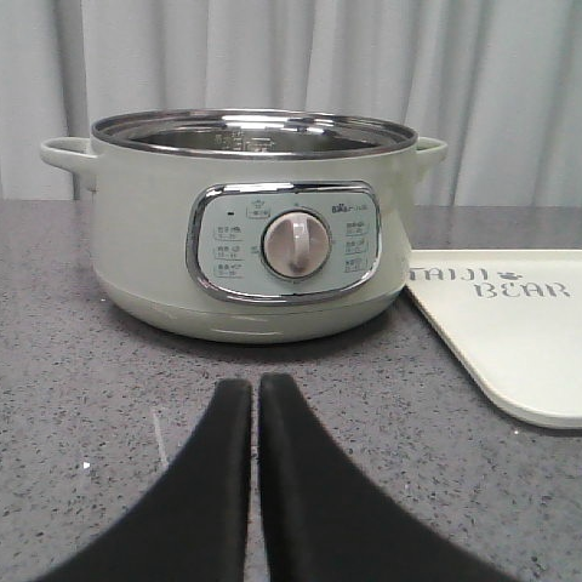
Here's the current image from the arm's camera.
1. Is the gripper going to be short of the pot seen at (249, 227) even after moving 6 inches in the direction it points? Reply YES or NO.
YES
2. How much more forward travel do the fingers need to be level with the cream-white tray seen at (548, 327)? Reply in plain English.
I'd say 11.3 inches.
3. hand lined up w/ the pot seen at (249, 227) to within 1 inch? Reply YES or NO.
NO
4. For alignment with the cream-white tray seen at (548, 327), is a left correction of the hand required? Reply YES or NO.
NO
